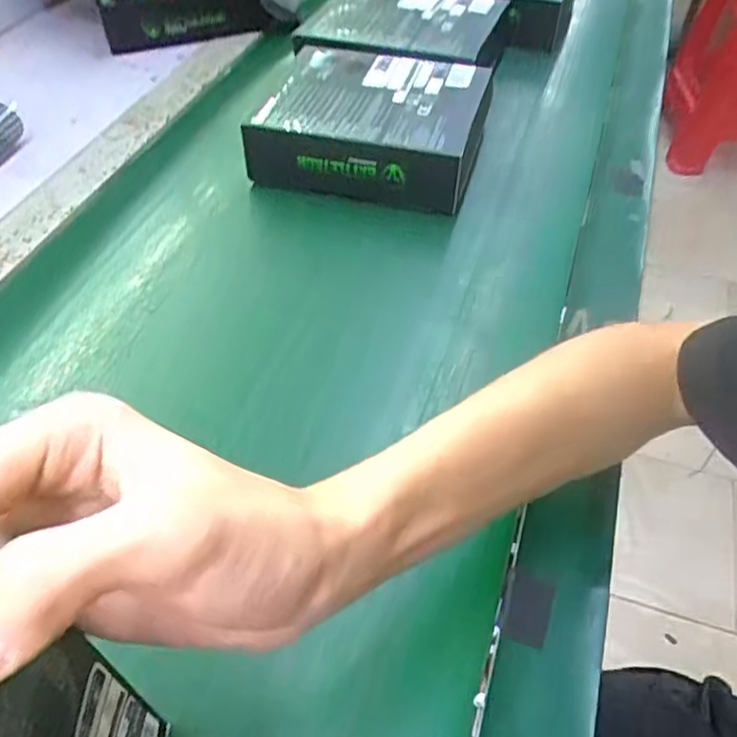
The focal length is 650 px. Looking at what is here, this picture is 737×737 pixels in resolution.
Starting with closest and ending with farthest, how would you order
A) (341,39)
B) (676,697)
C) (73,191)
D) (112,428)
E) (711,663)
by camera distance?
(112,428), (676,697), (73,191), (341,39), (711,663)

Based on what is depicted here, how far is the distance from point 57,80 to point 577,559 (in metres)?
0.631

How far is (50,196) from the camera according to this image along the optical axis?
1.804 feet

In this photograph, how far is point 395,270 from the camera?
1.937 ft

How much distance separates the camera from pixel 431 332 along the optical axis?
649mm

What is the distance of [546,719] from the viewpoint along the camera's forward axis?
0.301m

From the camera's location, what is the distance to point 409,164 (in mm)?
505

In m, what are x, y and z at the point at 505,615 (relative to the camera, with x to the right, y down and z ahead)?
(0.069, 0.124, 0.327)

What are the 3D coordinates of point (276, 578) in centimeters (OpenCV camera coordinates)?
(-2.4, 5.4, 16.6)

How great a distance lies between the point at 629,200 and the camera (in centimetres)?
55.1

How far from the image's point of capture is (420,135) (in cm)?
53.1

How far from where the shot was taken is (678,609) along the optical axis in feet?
3.539

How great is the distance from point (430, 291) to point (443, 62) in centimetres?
21.8

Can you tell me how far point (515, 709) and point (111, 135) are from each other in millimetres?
573

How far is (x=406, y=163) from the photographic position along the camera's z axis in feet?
1.655

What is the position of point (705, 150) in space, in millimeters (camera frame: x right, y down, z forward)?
(1058, -686, 2046)

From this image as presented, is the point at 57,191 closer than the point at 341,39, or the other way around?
the point at 57,191

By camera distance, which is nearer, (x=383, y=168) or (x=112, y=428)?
(x=112, y=428)

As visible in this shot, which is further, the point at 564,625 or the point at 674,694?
the point at 674,694

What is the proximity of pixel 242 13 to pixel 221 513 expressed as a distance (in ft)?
2.392

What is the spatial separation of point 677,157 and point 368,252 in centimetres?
166.4

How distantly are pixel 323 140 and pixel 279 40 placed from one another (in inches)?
12.74

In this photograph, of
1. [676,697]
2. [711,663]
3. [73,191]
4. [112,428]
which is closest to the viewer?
[112,428]
